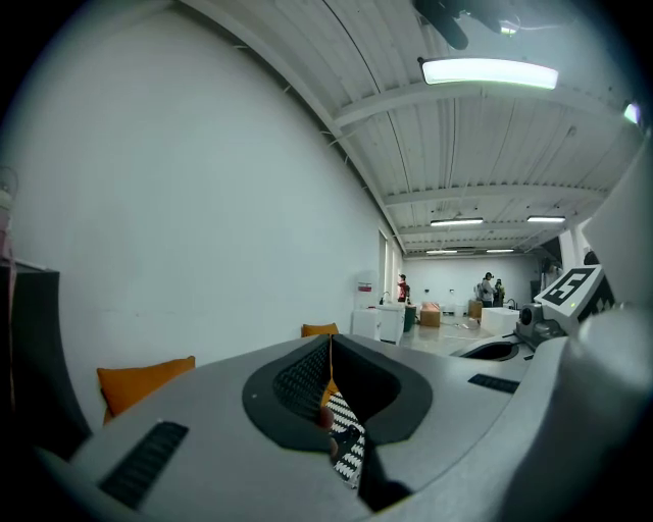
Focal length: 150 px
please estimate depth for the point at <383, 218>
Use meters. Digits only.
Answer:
3.484
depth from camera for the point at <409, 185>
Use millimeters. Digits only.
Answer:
2387
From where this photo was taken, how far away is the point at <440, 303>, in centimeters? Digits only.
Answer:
469.1
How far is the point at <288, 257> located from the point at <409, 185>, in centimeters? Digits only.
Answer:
255.1
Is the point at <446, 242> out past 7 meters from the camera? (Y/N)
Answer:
N
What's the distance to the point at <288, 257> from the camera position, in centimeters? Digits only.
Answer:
102.1
